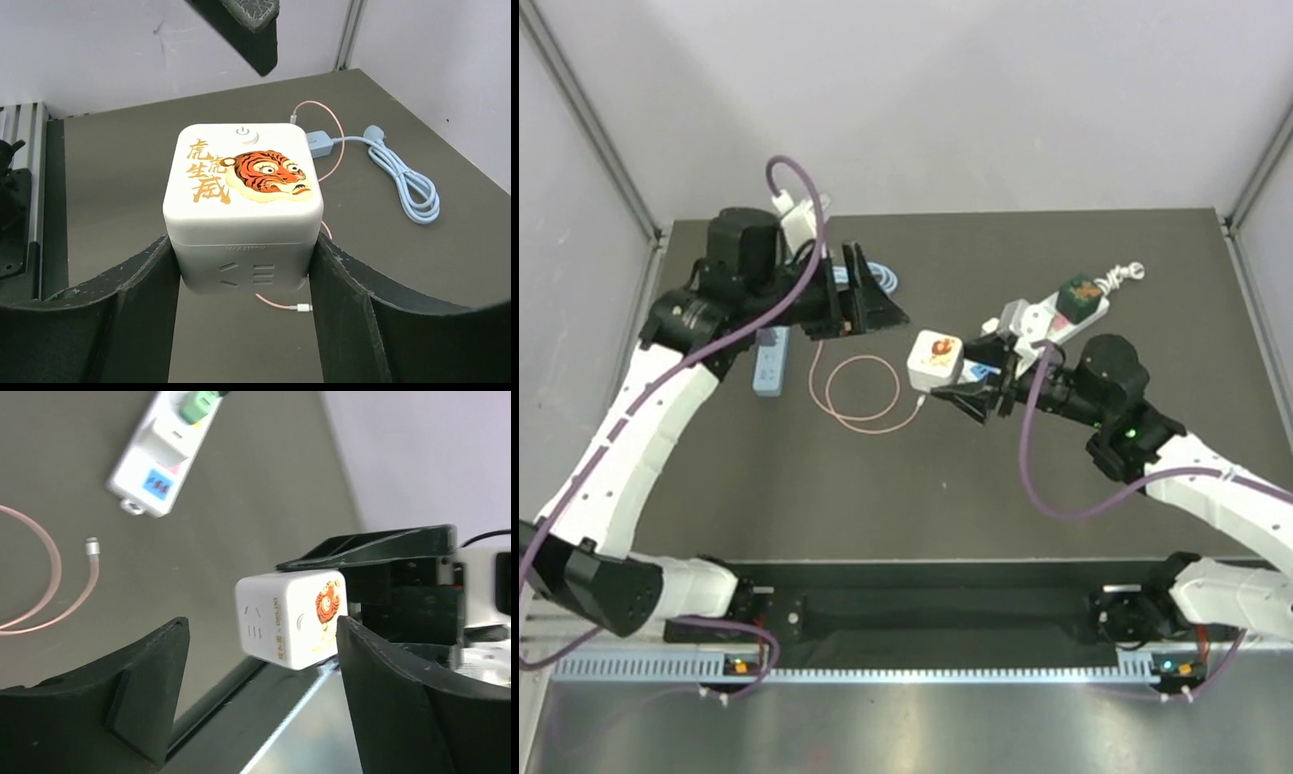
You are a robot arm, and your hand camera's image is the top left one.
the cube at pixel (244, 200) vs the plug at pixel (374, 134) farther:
plug
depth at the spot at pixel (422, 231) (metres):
0.479
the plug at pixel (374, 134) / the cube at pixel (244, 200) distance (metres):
0.546
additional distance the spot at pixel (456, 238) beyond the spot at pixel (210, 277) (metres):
0.348
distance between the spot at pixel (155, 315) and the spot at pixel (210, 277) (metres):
0.027
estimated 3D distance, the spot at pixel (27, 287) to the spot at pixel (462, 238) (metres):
0.610
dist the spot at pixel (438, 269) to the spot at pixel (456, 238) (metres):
0.071
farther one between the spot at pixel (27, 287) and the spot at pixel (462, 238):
spot at pixel (462, 238)
